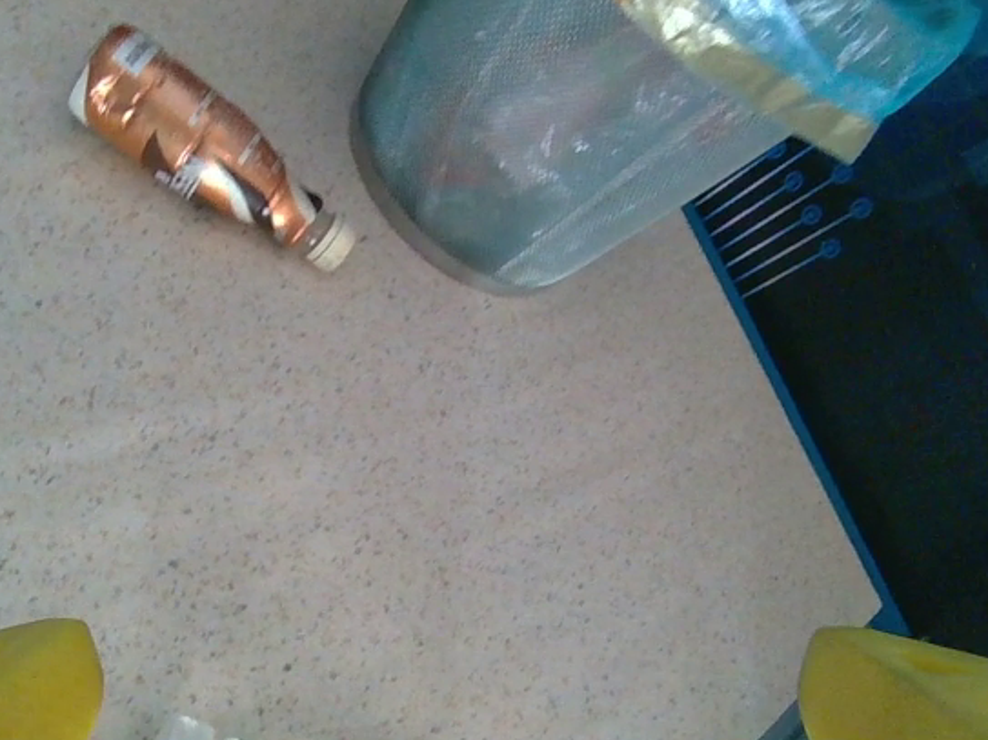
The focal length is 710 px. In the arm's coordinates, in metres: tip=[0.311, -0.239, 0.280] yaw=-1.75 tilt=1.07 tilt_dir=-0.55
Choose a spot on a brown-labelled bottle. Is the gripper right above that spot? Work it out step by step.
Brown-labelled bottle: pixel (135, 95)
Where the gripper would land: (93, 733)
Gap right in the image ≈ -0.055 m, after correcting for the viewing angle (in raw pixels, the point is right of the landing spot)
Gap up in the image ≈ 0.289 m
Image right, in the arm's axes = (cos(yaw), sin(yaw)) = (cos(-1.75), sin(-1.75)) = (-0.178, -0.984)
Image up, in the arm's axes = (-sin(yaw), cos(yaw)) = (0.984, -0.178)
Move = gap right × image right + gap up × image up = -0.055 × (-0.178, -0.984) + 0.289 × (0.984, -0.178) = (0.294, 0.003) m
New position = tip + move = (0.311, -0.239) + (0.294, 0.003) = (0.605, -0.236) m
Length of the move = √(0.294² + 0.003²) = 0.294 m
Lined up (within 0.02 m)? 0.294 ≥ 0.02, so no
